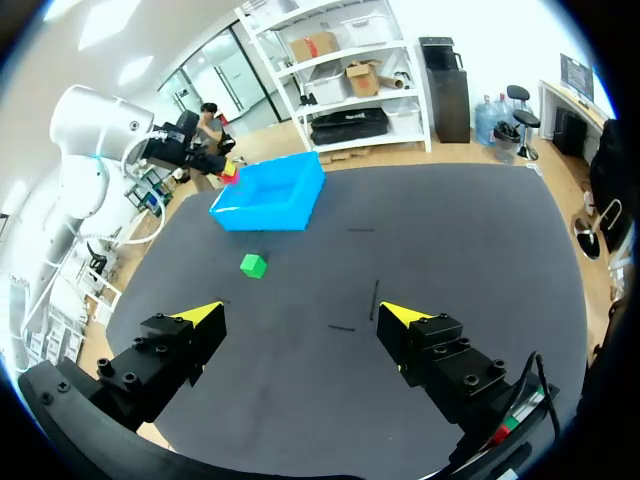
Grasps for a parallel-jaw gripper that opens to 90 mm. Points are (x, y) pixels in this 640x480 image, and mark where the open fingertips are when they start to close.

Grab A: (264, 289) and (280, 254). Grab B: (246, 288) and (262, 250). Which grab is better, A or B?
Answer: B

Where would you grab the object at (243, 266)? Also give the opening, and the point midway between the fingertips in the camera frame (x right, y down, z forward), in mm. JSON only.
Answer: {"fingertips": [[253, 252], [259, 286]], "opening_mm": 81, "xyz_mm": [-93, 63, 366]}

